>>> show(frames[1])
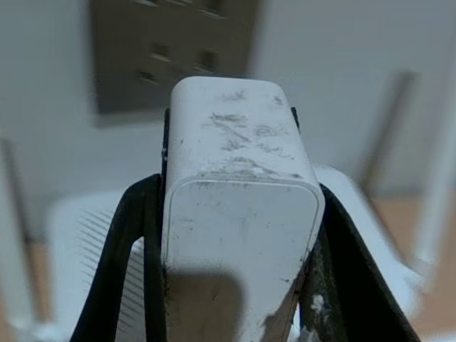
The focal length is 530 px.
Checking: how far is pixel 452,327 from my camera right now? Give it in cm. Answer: 33.5 centimetres.
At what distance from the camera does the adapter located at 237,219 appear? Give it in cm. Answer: 9.8 centimetres.
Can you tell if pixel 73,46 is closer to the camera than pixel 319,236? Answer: No.
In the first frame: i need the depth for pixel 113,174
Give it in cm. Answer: 34.2 centimetres.
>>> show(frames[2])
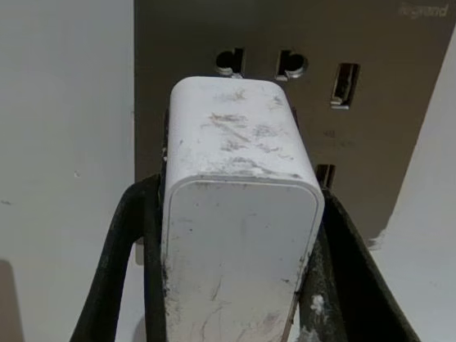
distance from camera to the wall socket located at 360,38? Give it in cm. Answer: 16.1 centimetres.
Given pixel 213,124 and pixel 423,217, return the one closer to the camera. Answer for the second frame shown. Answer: Pixel 213,124.
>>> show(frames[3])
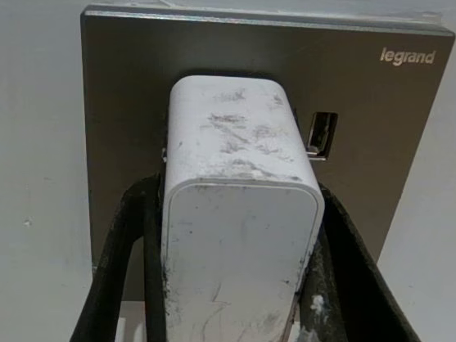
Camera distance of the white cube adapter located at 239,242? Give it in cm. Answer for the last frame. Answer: 10.3 centimetres.
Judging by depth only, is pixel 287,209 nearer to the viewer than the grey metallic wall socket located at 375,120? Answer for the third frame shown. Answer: Yes.
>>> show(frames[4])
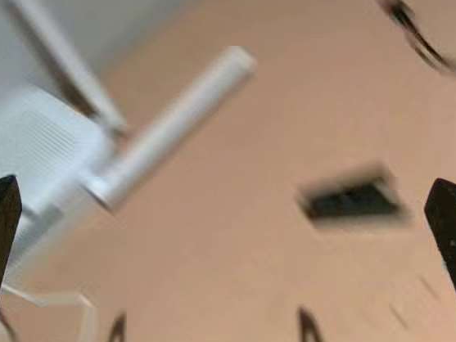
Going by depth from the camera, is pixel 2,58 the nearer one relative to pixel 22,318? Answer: No.
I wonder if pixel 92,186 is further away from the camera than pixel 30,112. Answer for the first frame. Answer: Yes.
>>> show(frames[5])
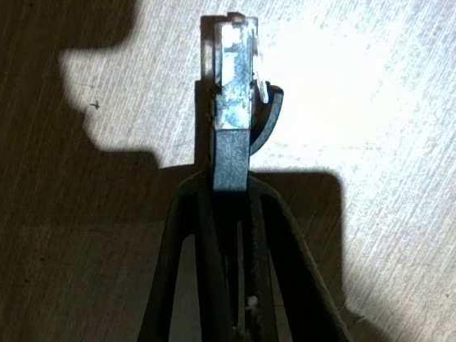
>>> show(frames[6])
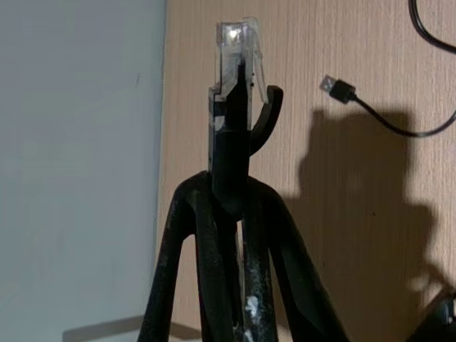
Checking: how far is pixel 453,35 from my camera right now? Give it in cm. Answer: 42.4 centimetres.
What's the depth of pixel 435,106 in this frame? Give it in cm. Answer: 42.6 centimetres.
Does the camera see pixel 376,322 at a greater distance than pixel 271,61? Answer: No.
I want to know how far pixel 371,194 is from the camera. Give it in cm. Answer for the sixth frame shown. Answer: 44.5 centimetres.
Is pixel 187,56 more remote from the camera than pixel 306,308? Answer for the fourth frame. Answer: Yes.
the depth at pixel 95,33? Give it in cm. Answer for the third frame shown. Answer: 13.0 centimetres.
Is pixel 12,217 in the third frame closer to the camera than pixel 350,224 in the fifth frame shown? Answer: No.
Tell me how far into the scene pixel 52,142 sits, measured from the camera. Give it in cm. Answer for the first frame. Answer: 31.1 centimetres.
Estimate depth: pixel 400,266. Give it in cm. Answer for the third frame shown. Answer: 18.9 centimetres.
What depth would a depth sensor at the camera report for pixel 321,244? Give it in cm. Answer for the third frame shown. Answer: 10.9 centimetres.
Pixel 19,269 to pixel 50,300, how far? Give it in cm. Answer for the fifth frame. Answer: 1.2 centimetres.
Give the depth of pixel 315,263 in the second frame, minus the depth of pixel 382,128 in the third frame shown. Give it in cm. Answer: -4.3 centimetres.
